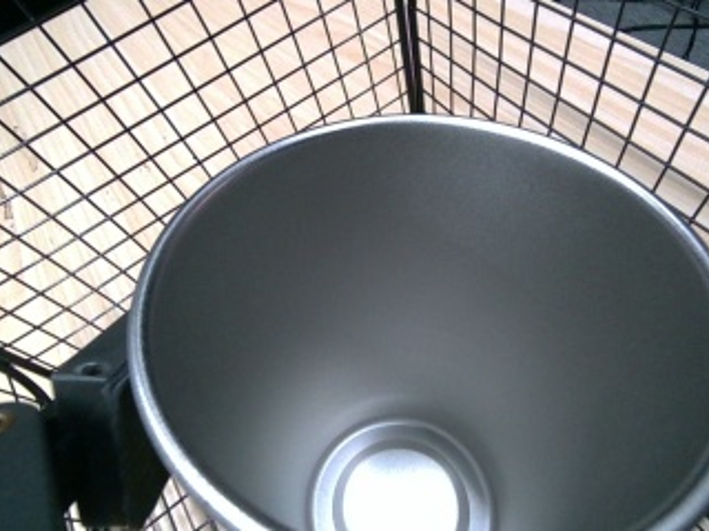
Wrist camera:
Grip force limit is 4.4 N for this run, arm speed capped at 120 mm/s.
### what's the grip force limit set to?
The grip force limit is 4.4 N.

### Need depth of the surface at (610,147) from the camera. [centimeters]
22

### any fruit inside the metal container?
No, it looks empty.

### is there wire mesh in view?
Yes, black wire mesh runs across the top and left of the photo.

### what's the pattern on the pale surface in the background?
It has a light wood-grain pattern.

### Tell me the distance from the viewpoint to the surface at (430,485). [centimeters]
12

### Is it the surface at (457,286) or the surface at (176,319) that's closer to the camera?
surface at (176,319)

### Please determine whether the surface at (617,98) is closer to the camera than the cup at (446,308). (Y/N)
N

